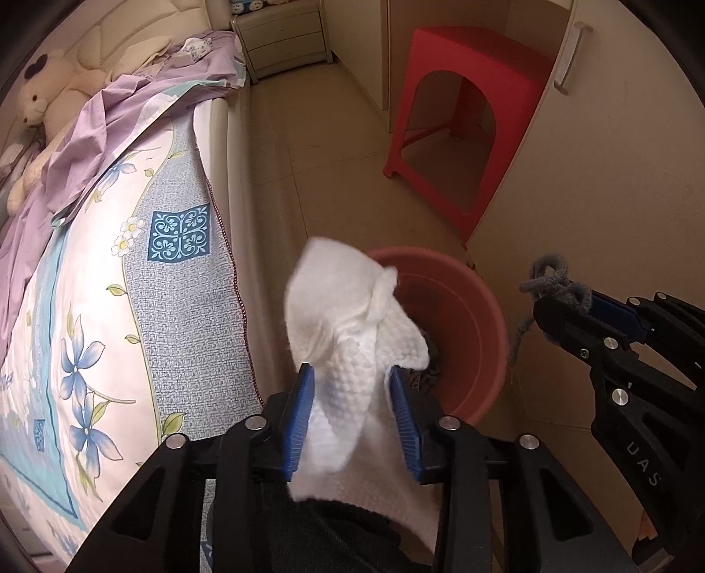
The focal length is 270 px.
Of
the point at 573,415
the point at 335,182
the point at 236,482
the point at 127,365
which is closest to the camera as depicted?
the point at 236,482

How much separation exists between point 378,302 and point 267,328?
377 millimetres

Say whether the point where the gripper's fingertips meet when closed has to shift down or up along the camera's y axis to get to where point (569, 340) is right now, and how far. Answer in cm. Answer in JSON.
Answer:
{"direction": "up", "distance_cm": 1.9}

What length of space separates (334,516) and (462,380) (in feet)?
1.008

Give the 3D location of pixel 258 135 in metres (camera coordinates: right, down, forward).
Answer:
(-0.354, -0.634, 0.839)

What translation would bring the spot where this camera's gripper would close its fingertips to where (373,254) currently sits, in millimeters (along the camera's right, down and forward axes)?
(29, -99, 220)

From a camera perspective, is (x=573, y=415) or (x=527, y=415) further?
(x=527, y=415)

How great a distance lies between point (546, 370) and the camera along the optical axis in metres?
0.362

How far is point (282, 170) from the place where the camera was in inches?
30.43

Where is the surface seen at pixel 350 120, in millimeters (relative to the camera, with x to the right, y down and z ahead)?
(-5, -674, 831)

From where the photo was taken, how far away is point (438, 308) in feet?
1.454

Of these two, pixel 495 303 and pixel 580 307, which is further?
pixel 495 303

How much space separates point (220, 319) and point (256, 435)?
9.99 inches

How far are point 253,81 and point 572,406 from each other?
169.6 centimetres

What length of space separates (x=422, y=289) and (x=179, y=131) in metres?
0.574

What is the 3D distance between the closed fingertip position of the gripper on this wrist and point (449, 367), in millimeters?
416

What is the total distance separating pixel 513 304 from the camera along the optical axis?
0.430 m

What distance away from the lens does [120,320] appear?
9.55 inches

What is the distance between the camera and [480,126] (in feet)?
2.288

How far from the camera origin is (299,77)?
97.1cm

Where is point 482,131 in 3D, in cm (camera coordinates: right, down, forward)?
(44.5, -59.0, 71.3)

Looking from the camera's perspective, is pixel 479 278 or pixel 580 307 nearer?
pixel 580 307

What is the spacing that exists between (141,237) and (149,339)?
0.502 feet

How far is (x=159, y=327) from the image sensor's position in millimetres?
266

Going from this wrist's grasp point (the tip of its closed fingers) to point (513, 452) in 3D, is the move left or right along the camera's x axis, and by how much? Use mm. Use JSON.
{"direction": "right", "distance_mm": 49}

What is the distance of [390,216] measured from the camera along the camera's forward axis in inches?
27.41

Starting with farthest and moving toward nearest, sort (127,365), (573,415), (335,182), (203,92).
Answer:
(335,182) → (203,92) → (573,415) → (127,365)
